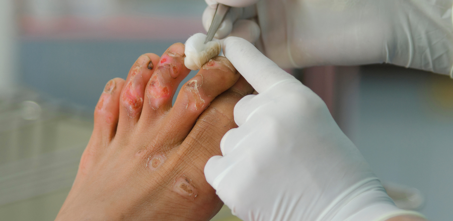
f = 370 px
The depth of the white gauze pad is twenty-three centimetres.
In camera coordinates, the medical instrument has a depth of twenty-five centimetres.
